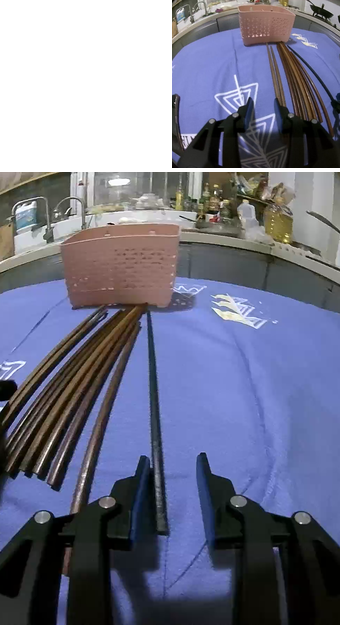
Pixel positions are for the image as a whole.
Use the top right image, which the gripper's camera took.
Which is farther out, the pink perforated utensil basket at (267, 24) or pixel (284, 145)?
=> the pink perforated utensil basket at (267, 24)
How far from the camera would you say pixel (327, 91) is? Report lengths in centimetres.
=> about 13.0 cm
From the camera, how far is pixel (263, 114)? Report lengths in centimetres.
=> about 11.8 cm
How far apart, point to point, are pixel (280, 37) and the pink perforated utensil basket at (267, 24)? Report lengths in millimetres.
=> about 66 mm
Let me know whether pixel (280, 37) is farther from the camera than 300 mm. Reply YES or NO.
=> NO
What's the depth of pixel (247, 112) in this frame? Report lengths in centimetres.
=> about 8.6 cm
